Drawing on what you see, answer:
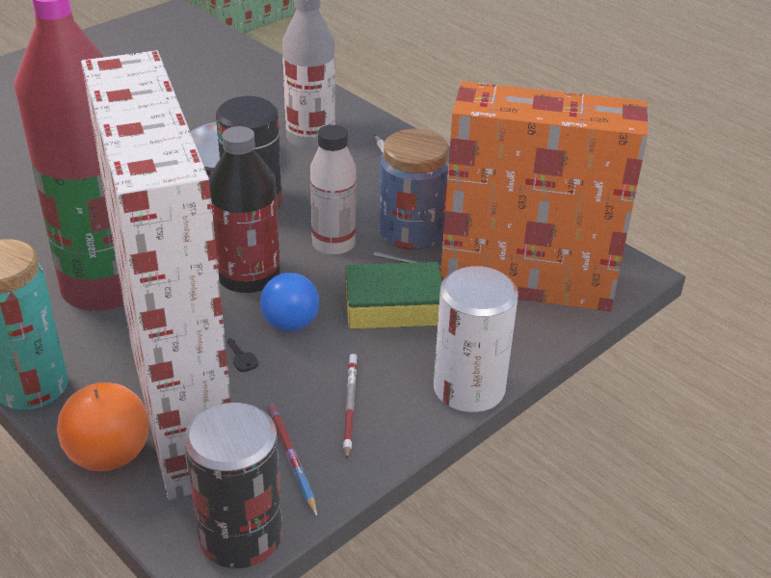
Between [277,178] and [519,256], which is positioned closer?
[519,256]

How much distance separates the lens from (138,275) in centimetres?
71.2

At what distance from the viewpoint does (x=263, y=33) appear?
324.3cm

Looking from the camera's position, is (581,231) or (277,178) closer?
(581,231)

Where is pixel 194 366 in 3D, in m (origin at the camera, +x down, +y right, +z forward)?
(0.058, -0.142, 0.779)

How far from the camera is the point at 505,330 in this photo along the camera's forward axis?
0.89m

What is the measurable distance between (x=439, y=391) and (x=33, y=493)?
44.63 inches

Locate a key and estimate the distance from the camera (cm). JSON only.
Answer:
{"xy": [243, 358], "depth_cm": 98.6}

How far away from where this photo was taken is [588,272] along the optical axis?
1.03 m

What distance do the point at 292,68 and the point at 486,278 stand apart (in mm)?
454

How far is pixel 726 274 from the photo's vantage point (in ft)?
7.72

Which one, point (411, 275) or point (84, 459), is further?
point (411, 275)

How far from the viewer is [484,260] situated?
1046 mm

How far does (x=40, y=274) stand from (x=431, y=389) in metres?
0.36

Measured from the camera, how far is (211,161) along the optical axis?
1251 mm

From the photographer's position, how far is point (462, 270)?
0.91 metres

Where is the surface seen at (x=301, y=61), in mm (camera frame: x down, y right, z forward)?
(-264, -98, 1213)

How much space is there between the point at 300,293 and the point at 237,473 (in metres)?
0.28
